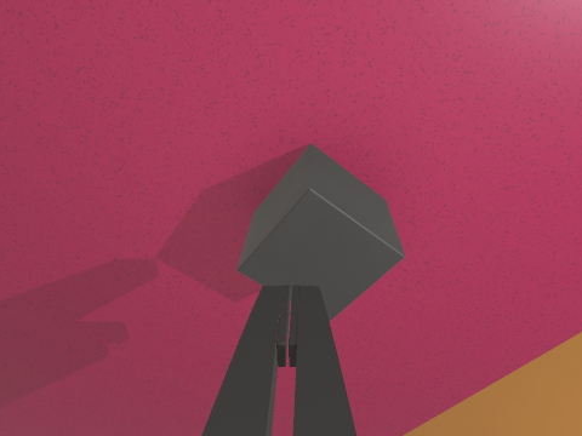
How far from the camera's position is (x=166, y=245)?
0.223m

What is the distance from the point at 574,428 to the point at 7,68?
67.7cm

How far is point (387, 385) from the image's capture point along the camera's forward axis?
0.919 ft

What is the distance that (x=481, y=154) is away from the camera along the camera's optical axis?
18.2cm

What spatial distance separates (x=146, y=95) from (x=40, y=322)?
7.40 inches

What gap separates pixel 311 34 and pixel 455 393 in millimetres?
275

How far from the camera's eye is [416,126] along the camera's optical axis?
0.581 feet

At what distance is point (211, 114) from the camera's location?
7.11 inches

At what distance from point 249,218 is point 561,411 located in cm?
55.4

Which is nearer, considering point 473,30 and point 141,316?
point 473,30

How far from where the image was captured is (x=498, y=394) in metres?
0.575

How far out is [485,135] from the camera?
6.97 inches

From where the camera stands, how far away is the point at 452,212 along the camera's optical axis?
0.656ft

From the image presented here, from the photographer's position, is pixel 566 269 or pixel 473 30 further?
pixel 566 269

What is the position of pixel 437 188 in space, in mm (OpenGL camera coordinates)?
(78, 16, -193)

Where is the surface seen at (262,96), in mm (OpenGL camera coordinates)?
(-13, 58, -175)

